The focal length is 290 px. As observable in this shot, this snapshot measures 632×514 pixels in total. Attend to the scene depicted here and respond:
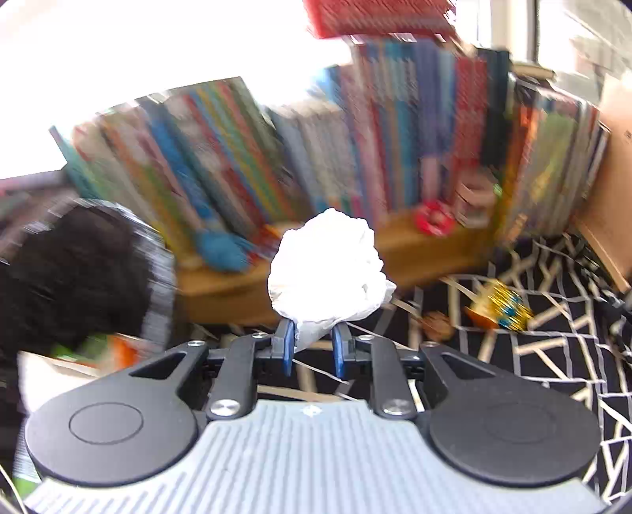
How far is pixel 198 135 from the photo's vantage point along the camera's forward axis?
0.286m

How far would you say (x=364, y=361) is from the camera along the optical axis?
89mm

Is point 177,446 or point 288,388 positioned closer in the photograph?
point 177,446

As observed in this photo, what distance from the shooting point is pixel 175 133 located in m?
0.277

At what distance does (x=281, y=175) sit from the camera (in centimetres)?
34.0

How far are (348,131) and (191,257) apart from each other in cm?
24.6

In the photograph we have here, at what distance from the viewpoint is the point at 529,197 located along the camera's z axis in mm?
322

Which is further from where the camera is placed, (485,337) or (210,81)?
(485,337)

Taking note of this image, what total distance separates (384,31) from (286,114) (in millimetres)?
151

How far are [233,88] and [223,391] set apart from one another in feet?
0.958

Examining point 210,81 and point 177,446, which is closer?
point 177,446

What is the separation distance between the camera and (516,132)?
0.917 ft

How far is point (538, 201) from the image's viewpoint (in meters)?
0.330

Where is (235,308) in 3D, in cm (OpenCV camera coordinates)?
(-10.0, 6.9, 36.7)

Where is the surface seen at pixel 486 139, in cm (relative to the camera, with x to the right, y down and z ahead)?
(22.7, -15.1, 31.9)

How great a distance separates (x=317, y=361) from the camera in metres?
0.338

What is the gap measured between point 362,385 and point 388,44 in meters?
0.369

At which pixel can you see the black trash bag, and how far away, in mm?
[74,273], 219 mm
